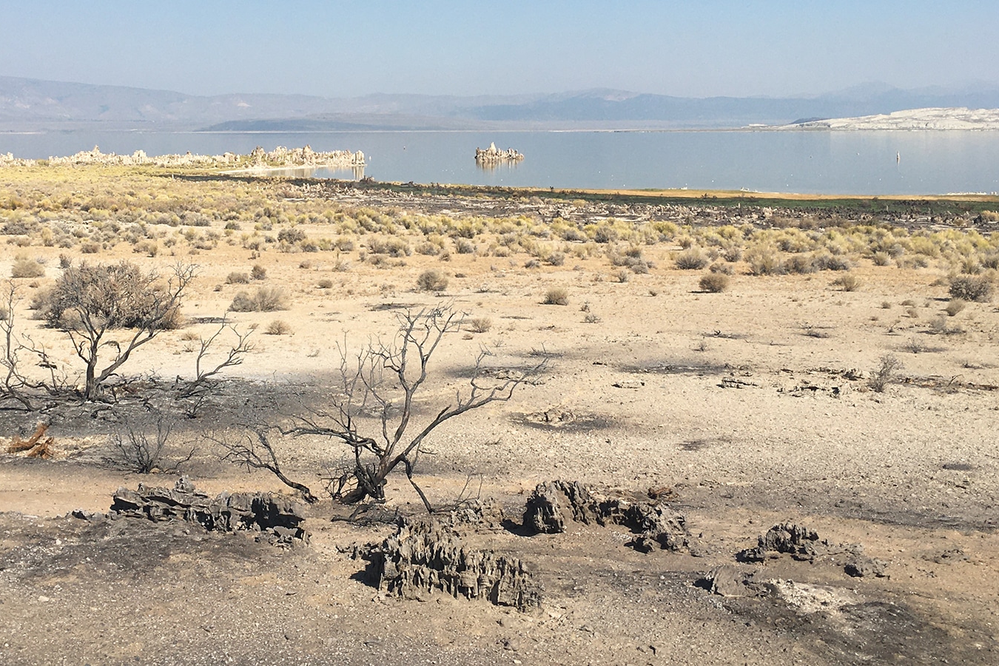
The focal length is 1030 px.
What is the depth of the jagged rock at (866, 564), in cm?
693.4
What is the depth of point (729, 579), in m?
6.660
